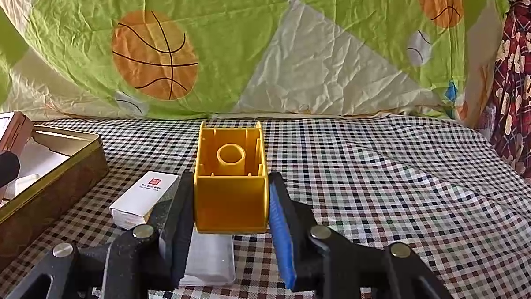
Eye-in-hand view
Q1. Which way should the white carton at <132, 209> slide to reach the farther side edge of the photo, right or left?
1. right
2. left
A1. 1. right

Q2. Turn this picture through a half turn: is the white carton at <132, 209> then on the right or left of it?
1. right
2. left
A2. 1. right

